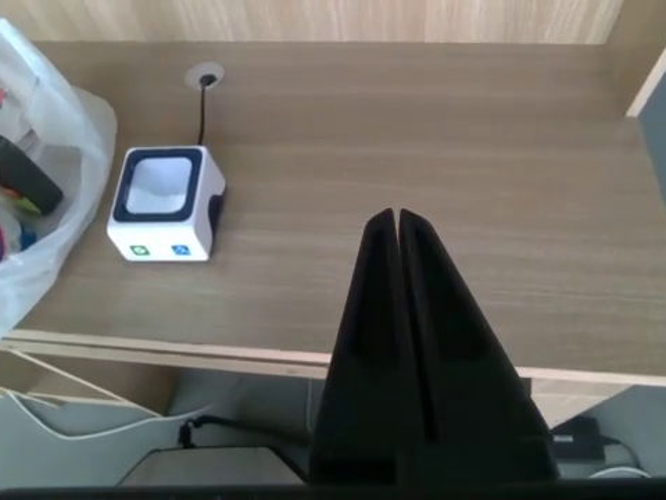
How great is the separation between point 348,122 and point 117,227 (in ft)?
0.96

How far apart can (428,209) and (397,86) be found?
20.2cm

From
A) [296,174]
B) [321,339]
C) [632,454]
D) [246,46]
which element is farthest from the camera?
[632,454]

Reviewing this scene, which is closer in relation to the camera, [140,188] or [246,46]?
[140,188]

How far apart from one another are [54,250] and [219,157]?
20.4 centimetres

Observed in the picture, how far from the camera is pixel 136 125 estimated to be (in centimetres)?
60.0

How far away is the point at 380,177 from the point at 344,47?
0.795 feet

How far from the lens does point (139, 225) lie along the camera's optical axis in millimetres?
451

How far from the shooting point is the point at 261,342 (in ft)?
1.40

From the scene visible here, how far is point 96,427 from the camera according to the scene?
3.566 ft

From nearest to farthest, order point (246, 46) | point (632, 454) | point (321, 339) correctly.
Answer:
point (321, 339), point (246, 46), point (632, 454)

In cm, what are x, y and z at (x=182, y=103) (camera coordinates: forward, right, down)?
(61.4, -20.0, -19.6)

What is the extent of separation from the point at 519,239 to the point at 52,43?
740 millimetres

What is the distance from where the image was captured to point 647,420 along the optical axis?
990 millimetres

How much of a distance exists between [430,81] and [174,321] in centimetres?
43.4

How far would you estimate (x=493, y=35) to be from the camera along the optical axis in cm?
59.9

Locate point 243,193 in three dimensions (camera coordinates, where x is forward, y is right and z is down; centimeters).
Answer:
(52.5, -10.1, -6.5)

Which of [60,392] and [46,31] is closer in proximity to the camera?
[46,31]

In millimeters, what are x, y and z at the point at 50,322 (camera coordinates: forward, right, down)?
(462, -279, 72)

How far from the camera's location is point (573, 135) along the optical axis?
20.56 inches

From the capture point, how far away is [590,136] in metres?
0.52

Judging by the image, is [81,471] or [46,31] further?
[81,471]

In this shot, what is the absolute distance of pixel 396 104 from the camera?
576 mm
